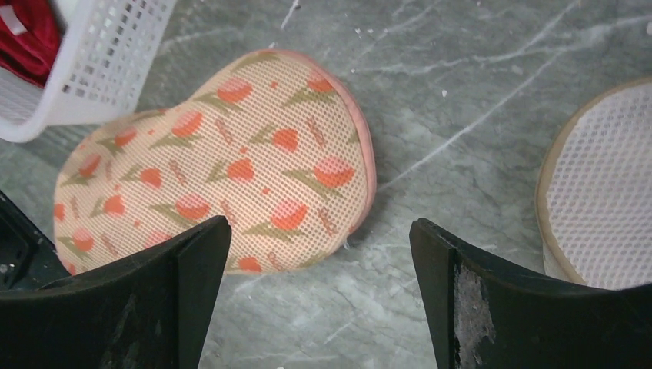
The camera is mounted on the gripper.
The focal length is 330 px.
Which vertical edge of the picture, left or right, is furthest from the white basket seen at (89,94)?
Right.

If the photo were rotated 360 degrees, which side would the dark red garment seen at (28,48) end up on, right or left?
Left.

